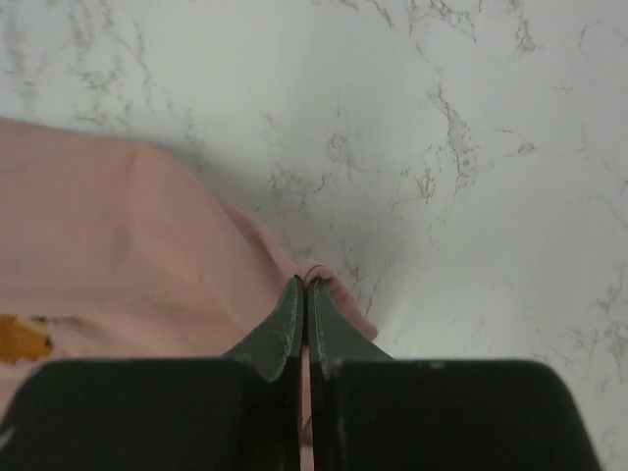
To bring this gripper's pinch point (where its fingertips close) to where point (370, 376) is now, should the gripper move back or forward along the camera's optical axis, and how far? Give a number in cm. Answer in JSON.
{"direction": "back", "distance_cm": 11.5}

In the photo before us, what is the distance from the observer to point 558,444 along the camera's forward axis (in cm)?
3.0

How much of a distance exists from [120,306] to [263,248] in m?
0.112

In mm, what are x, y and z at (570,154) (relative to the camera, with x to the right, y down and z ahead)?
(179, -57, 263)

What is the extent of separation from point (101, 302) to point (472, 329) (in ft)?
0.863

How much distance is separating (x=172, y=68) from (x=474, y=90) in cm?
21.7

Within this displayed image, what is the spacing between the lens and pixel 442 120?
268 millimetres

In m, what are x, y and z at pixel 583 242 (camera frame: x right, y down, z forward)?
(0.187, 0.004, 0.262)

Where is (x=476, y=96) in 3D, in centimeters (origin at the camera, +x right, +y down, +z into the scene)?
(11.5, -9.8, 26.7)

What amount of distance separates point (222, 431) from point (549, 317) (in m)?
0.290

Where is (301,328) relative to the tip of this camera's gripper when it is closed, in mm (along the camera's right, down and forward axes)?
(-1, 3, -50)

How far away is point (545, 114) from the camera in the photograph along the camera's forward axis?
0.867 feet

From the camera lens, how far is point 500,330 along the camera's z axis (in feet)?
0.864

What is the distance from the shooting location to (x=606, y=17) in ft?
0.865

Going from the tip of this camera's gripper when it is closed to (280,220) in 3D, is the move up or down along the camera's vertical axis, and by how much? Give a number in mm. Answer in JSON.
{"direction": "up", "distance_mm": 32}

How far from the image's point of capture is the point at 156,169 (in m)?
0.265

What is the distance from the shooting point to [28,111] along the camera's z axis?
0.282m

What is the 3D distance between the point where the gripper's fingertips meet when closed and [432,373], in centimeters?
11.6

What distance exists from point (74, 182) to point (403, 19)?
0.868 feet

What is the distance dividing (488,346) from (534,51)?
8.21 inches

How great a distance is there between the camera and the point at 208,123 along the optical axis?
0.275 metres

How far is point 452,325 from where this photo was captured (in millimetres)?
265
